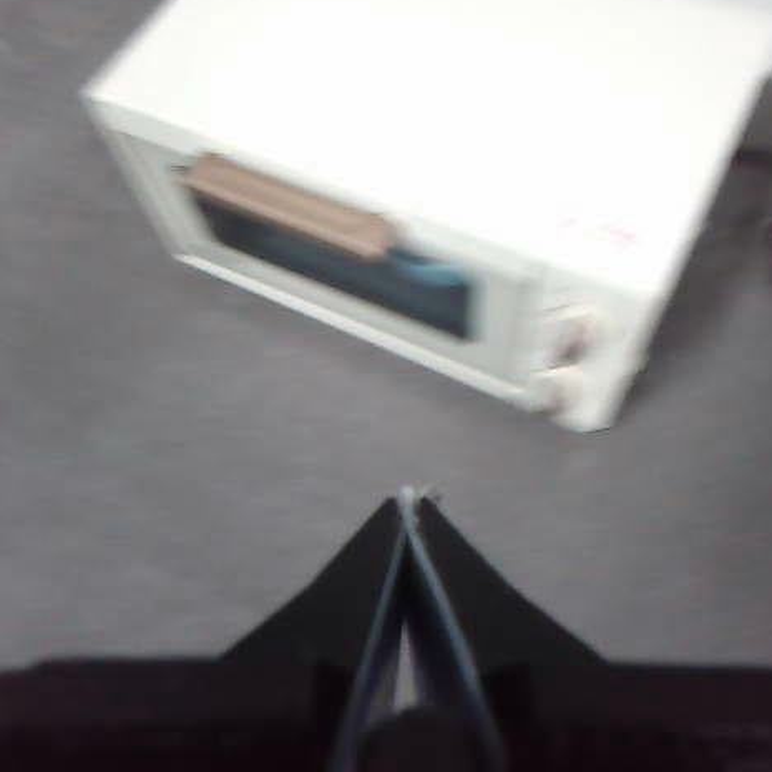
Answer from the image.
Give me a length estimate for the beige handle.
about 128 mm
